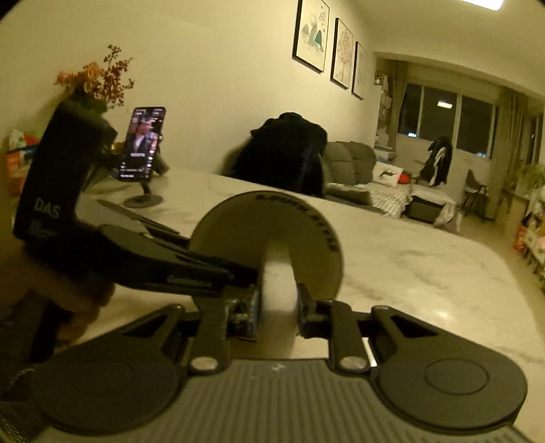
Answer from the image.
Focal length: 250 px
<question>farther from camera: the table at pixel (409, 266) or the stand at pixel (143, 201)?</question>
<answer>The stand</answer>
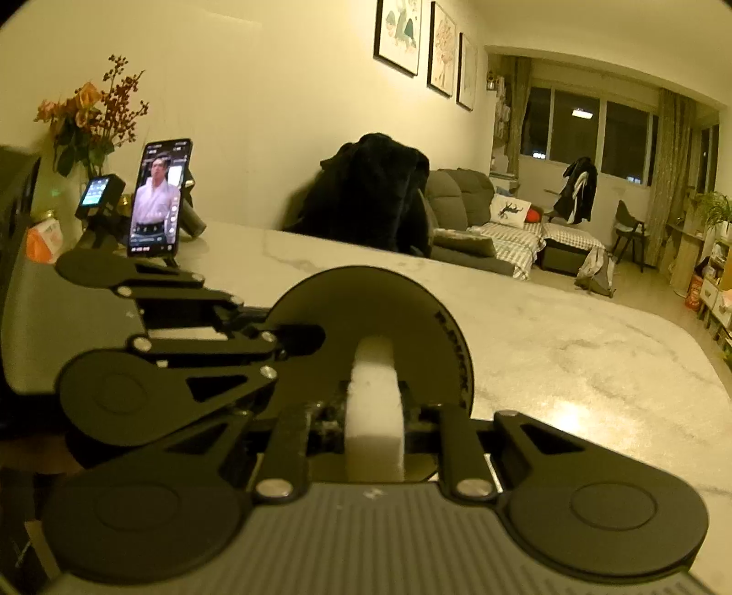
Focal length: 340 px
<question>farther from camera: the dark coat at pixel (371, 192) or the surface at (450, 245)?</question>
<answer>The surface at (450, 245)</answer>
